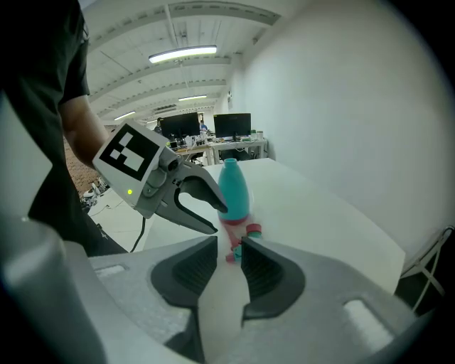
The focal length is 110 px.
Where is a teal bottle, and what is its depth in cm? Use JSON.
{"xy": [231, 182], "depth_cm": 20.6}
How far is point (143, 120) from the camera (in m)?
3.649
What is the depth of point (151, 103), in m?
3.214
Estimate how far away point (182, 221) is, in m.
0.140
